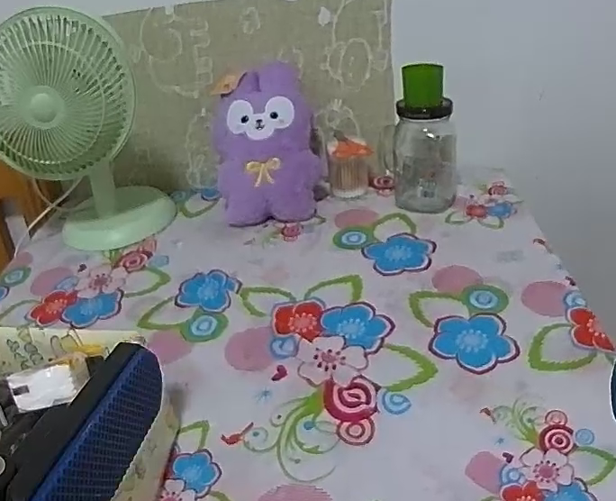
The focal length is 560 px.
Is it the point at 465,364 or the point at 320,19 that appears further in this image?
the point at 320,19

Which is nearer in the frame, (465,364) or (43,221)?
(465,364)

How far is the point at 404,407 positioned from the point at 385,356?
6.7cm

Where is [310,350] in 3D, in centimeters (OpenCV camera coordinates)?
(0.1, 9.0, 50.0)

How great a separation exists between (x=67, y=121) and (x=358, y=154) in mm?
371

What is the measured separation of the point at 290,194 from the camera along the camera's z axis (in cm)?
71.3

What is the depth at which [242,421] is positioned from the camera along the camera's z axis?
0.432m

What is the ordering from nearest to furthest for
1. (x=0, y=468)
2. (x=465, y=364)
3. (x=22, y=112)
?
(x=0, y=468), (x=465, y=364), (x=22, y=112)

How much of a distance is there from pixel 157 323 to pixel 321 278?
18.3 centimetres

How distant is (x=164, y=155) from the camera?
84.4 cm

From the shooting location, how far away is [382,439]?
39.9 centimetres

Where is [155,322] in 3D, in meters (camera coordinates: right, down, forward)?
(-0.160, 0.076, 0.564)

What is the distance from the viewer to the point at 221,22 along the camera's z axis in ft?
2.427

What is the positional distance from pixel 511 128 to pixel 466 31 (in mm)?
168

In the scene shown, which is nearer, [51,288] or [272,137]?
[51,288]

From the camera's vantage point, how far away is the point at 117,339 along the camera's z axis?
0.388 meters

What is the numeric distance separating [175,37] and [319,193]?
0.313 m

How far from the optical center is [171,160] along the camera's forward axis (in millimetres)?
849

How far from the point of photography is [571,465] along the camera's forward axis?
0.343 meters

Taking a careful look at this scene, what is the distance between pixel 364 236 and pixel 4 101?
47.2 cm

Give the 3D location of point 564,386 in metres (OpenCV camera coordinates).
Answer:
(0.205, 0.116, 0.412)

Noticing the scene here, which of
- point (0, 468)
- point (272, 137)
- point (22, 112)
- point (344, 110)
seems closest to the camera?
point (0, 468)

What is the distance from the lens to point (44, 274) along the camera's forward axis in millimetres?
671
